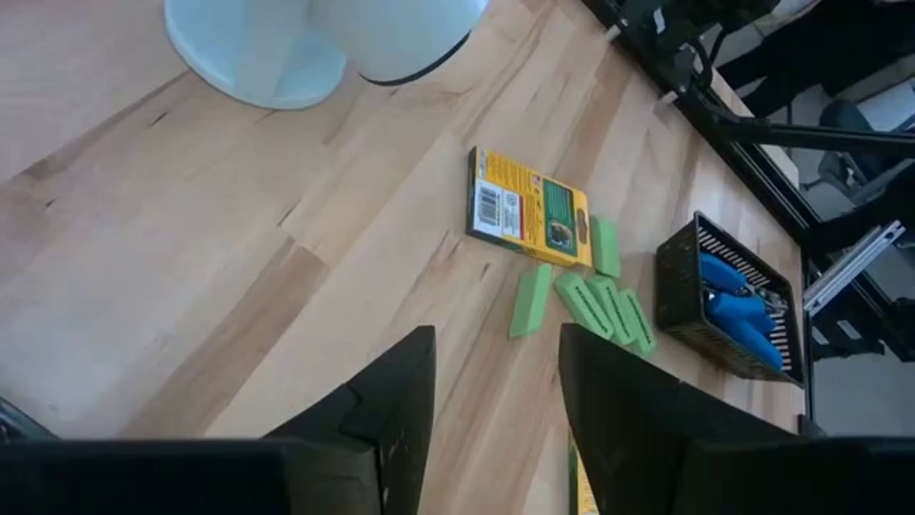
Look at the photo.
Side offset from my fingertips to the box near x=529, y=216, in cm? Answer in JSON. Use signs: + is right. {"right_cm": 4.2}
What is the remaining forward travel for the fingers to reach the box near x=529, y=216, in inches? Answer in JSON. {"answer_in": 9.8}
